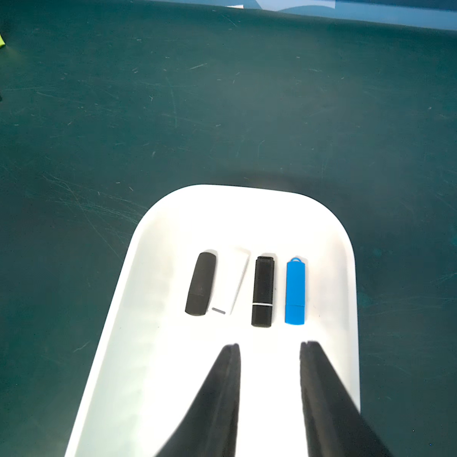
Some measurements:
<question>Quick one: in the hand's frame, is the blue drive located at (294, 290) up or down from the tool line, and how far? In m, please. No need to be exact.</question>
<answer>Down by 0.07 m.</answer>
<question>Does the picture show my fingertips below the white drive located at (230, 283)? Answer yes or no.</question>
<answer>Yes.</answer>
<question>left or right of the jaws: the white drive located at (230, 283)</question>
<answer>Left.</answer>
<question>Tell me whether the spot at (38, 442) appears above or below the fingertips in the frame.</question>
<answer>Below.</answer>
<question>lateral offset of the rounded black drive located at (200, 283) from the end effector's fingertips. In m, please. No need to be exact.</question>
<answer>Left by 0.06 m.</answer>
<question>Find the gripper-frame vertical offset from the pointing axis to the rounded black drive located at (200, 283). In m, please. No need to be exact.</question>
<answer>Down by 0.07 m.</answer>
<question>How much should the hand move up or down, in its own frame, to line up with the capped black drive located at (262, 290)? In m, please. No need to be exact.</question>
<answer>Down by 0.07 m.</answer>
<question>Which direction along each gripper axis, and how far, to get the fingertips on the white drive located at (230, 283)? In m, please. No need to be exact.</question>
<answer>Left by 0.03 m, then down by 0.07 m, then forward by 0.13 m.</answer>
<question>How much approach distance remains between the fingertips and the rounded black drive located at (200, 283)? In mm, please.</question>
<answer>124 mm.</answer>
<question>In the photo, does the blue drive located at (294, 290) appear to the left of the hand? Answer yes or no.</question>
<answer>No.</answer>
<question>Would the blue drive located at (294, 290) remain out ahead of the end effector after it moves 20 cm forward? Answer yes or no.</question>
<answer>No.</answer>
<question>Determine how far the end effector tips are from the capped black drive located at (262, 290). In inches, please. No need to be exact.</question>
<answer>6 in.</answer>
